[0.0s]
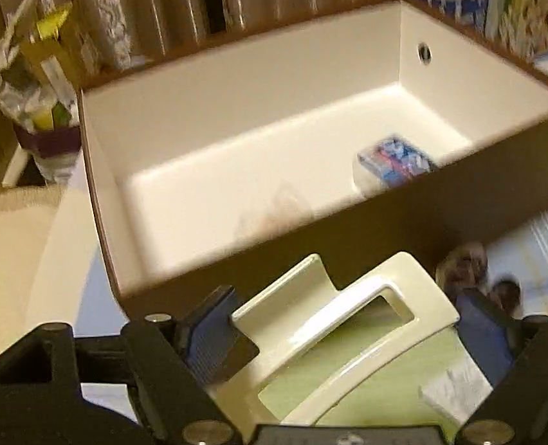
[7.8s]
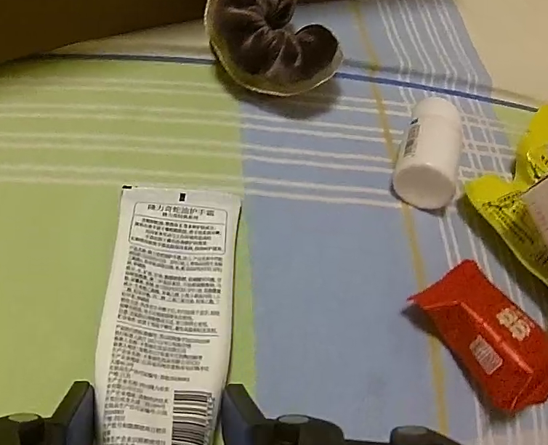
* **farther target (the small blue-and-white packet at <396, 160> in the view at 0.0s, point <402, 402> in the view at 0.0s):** The small blue-and-white packet at <396, 160> in the view at 0.0s
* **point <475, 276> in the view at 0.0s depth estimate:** 30.4 cm
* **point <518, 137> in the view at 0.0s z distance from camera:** 27.8 cm
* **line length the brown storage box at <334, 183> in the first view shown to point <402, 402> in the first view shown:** 21.3 cm
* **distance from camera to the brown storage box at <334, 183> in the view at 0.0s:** 43.3 cm
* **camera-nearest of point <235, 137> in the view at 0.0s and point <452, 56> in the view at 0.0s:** Point <452, 56> in the view at 0.0s
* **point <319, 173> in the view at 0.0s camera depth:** 44.3 cm
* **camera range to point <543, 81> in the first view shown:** 32.5 cm
